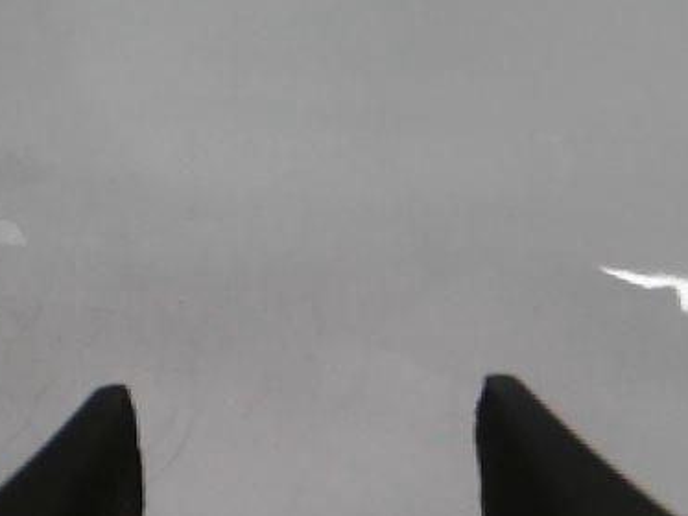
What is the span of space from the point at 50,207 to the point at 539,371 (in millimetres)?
144

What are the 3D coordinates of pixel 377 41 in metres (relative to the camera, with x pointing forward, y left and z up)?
(0.238, -0.009, 0.058)

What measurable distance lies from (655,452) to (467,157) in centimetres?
8.9

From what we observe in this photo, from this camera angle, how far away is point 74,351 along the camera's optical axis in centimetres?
26.2

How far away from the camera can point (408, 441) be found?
0.249 meters

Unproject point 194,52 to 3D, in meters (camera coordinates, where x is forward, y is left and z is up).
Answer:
(0.246, 0.041, 0.057)

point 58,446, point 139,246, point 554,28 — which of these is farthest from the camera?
point 139,246

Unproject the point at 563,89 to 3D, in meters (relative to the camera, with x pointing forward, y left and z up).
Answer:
(0.231, -0.056, 0.043)

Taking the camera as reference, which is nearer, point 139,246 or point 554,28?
point 554,28

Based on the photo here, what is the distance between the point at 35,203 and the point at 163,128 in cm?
4.5

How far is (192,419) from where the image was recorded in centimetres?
25.8

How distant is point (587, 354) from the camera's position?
0.238 metres

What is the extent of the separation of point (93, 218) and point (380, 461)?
0.106m

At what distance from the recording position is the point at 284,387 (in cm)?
25.3

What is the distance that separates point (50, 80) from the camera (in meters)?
0.254

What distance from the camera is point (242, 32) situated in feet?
0.798

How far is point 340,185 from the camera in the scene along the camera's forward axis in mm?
244

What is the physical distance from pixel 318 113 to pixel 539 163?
0.060 m

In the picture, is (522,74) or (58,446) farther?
(522,74)

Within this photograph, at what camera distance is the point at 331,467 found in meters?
0.253

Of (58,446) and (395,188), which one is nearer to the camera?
(58,446)

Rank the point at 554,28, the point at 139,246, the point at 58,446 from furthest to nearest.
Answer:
the point at 139,246 > the point at 554,28 > the point at 58,446

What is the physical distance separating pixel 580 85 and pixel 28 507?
0.184 meters
